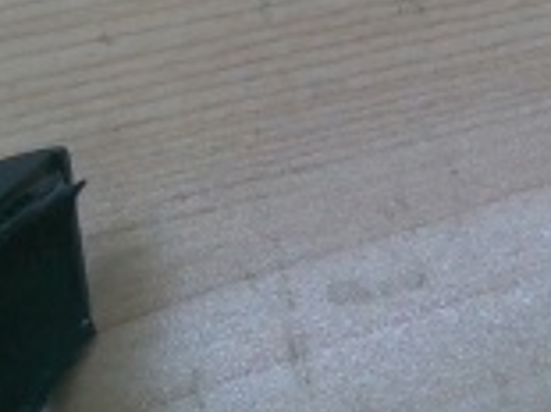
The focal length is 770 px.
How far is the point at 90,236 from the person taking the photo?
11.0 cm

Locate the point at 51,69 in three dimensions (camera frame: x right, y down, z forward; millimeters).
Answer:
(-34, -21, 121)

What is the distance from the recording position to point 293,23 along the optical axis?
11.9 cm

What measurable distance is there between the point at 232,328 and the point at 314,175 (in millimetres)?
24

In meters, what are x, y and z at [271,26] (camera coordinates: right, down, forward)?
(0.000, -0.028, 0.119)

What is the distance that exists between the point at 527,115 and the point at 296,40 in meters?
0.04

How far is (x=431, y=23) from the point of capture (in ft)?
0.38

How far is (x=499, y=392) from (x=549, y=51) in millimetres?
51

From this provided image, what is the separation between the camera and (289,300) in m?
0.10

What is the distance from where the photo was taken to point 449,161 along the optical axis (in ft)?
0.35

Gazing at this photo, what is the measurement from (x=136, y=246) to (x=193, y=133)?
0.02 meters

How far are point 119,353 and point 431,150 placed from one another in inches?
1.96

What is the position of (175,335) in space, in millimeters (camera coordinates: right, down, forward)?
(-12, 16, 104)

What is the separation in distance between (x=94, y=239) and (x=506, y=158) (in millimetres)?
58

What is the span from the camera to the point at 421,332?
100mm

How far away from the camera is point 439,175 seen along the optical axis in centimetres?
10.7

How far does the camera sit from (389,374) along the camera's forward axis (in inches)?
3.89

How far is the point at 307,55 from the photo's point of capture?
116 millimetres
